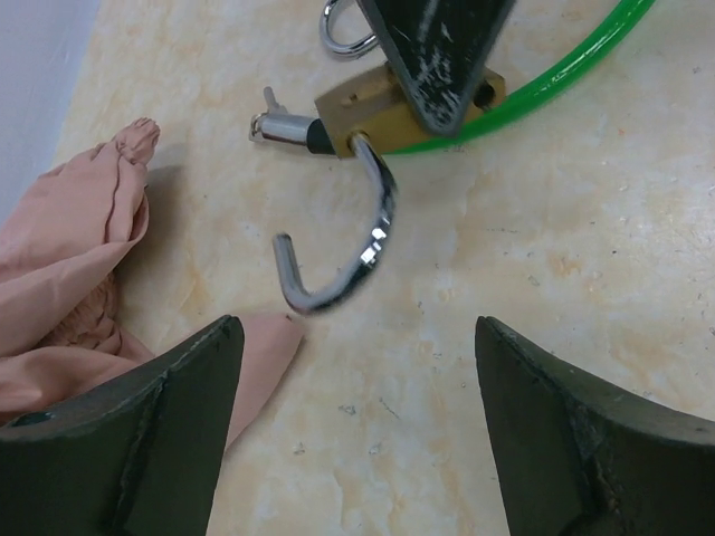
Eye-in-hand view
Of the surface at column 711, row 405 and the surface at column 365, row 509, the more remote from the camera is the surface at column 365, row 509.
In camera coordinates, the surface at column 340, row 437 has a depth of twenty-six centimetres.
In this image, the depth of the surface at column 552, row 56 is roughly twenty-five centimetres.
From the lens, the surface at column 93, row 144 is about forty-six centimetres away.
